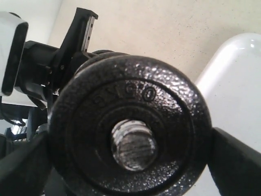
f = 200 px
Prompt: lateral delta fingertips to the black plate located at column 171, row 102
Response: Looks like 0.8 inches right.

